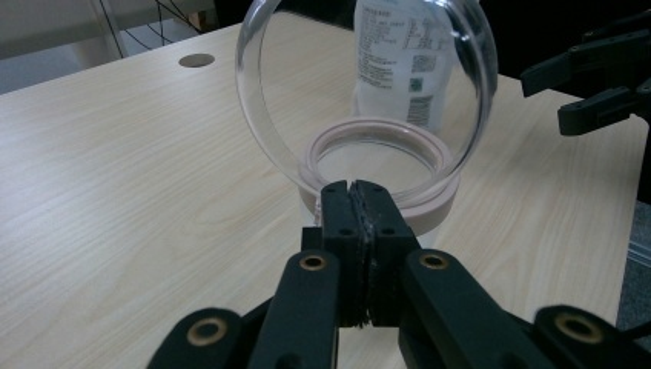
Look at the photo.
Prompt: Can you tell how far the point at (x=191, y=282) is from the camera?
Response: 215 mm.

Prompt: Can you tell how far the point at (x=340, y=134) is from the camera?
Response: 182 mm.

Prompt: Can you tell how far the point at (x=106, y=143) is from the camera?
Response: 319 mm.

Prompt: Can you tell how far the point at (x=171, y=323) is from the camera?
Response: 195 mm.

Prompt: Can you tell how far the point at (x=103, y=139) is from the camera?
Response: 324 mm.

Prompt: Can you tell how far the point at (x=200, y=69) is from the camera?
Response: 443 mm.

